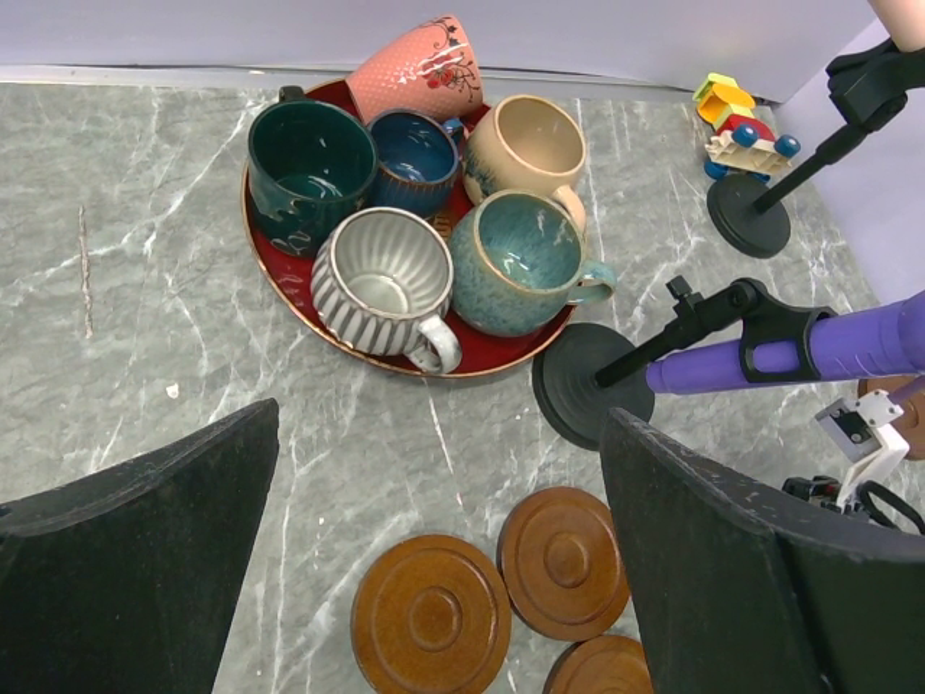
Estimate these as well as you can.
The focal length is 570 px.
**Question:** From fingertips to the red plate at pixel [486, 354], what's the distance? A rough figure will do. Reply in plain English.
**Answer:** Right now, the red plate at pixel [486, 354] is 32 centimetres from the gripper tips.

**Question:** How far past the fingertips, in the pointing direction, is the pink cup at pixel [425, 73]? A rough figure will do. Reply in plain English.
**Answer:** Only counting the approach direction, the pink cup at pixel [425, 73] is forward of the fingertip plane by 39 centimetres.

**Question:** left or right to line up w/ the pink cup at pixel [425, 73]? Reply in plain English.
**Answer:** With the gripper as reference, the pink cup at pixel [425, 73] sits to the left.

